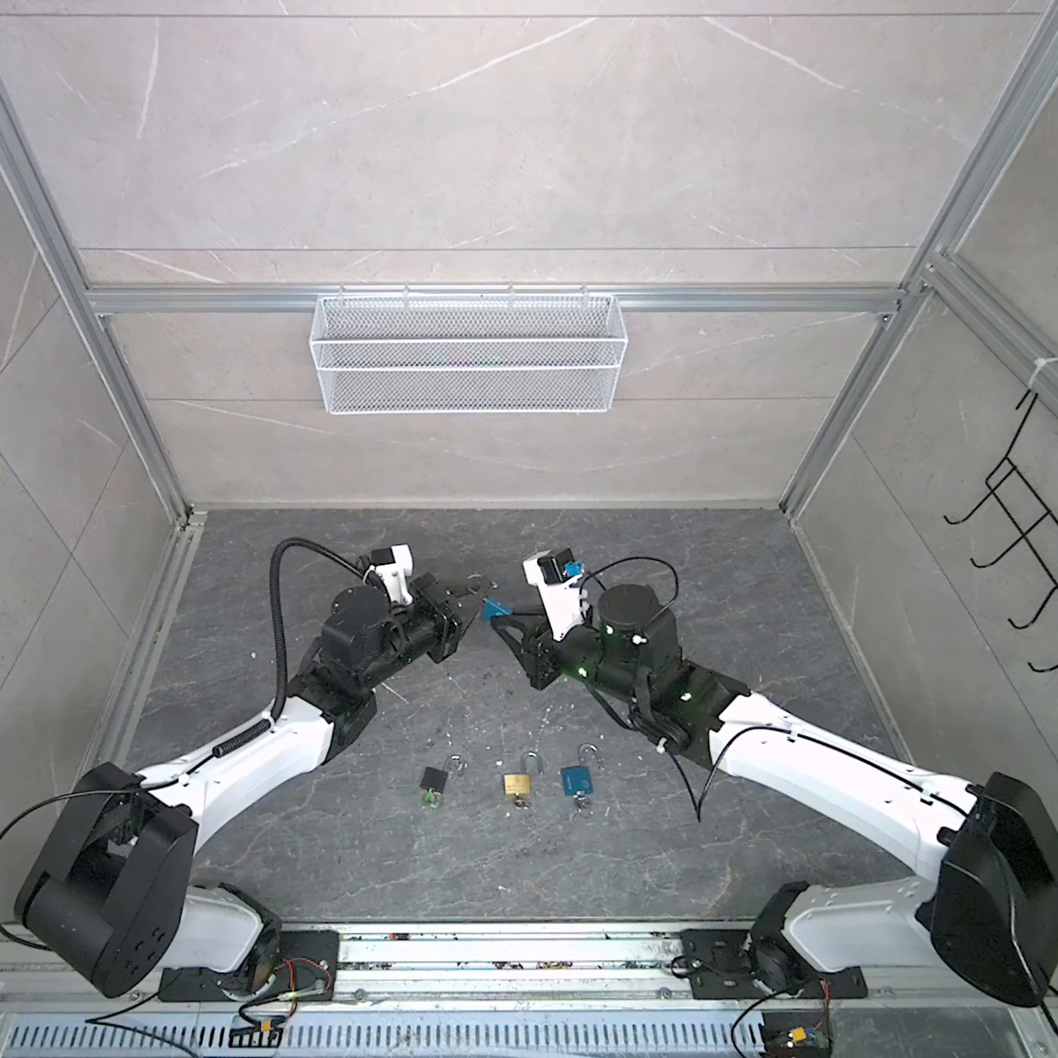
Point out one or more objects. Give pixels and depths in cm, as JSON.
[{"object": "teal blue padlock", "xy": [577, 778], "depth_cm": 89.4}, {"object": "brass padlock", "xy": [519, 782], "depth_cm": 89.2}, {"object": "white slotted cable duct", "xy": [18, 1035], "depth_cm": 71.1}, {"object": "black padlock", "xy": [433, 780], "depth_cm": 88.6}, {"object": "white wire mesh basket", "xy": [363, 366], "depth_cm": 95.6}]
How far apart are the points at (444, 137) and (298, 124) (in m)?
0.178
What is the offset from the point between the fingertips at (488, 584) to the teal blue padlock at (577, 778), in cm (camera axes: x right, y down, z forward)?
12.9, 27.4, 10.9
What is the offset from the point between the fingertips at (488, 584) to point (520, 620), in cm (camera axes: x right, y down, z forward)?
3.3, 3.8, -6.9
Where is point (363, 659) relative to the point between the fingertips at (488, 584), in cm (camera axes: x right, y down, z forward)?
-13.2, 7.2, -13.6
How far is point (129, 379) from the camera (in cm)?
103.1
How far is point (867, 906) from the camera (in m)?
0.555
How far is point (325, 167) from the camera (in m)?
0.810
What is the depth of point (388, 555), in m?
0.775
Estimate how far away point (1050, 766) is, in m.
0.733
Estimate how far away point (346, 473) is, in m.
1.202
